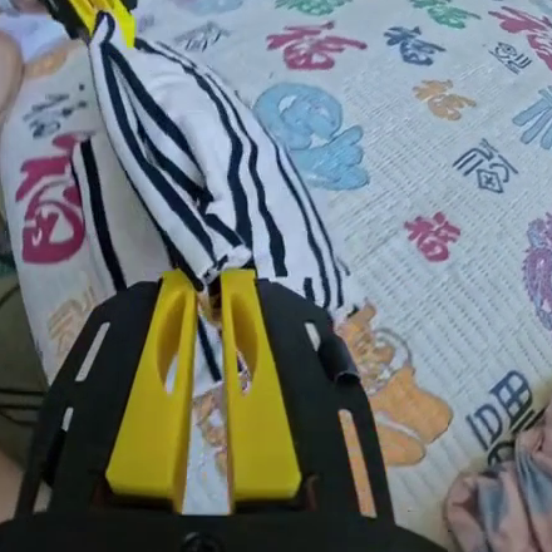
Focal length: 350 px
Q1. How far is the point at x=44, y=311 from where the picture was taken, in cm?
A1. 28.5 centimeters

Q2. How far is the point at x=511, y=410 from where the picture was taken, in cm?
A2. 24.3 centimeters

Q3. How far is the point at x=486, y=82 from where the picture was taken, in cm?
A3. 36.7 centimeters

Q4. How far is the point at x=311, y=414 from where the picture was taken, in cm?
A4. 7.3 centimeters

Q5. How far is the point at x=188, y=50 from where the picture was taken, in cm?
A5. 40.0 centimeters

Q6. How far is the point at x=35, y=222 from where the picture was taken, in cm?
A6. 31.4 centimeters

